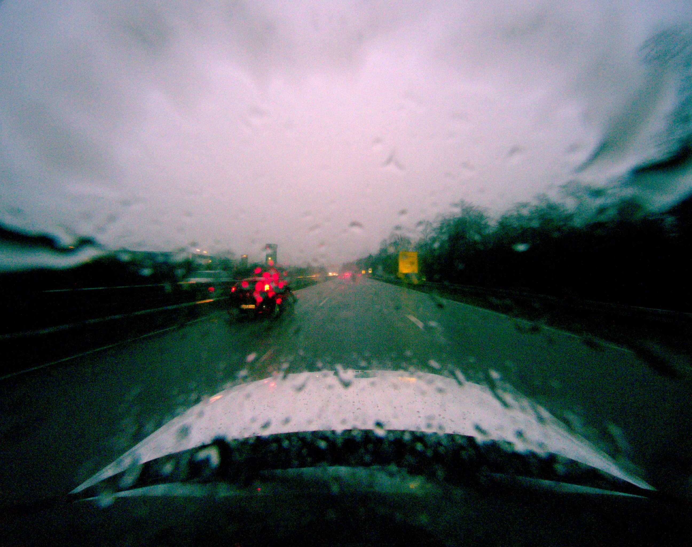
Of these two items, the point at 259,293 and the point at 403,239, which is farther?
the point at 403,239

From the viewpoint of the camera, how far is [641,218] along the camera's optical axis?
26.8 m

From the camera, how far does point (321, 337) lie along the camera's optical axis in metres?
6.37

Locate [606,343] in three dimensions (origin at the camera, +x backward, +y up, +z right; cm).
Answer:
(-554, -152, 546)

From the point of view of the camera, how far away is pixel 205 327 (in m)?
7.14

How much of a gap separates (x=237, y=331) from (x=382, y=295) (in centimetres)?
3649

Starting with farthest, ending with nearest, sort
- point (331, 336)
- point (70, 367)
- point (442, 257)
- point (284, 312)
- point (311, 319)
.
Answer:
1. point (442, 257)
2. point (284, 312)
3. point (311, 319)
4. point (331, 336)
5. point (70, 367)

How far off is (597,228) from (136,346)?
49051mm

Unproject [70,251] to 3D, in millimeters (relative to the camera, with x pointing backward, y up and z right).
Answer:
(-20438, 1616, -22171)

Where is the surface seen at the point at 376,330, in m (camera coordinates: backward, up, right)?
(-7.06, -1.56, 0.70)

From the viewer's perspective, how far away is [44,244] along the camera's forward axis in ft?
61.4

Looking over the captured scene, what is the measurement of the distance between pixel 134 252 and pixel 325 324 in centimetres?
5327

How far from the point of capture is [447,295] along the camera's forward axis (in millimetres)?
18033

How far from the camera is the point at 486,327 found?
7227mm

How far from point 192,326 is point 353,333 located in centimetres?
434

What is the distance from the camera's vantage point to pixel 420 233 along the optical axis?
136 feet

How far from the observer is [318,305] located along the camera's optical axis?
1294 cm

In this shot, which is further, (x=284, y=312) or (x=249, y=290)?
(x=284, y=312)

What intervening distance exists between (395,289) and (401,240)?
7.95m

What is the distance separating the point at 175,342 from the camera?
19.7 ft

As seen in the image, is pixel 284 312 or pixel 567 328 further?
pixel 284 312

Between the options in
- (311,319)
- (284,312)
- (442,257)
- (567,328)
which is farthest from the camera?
(442,257)

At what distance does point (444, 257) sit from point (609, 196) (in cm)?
2201
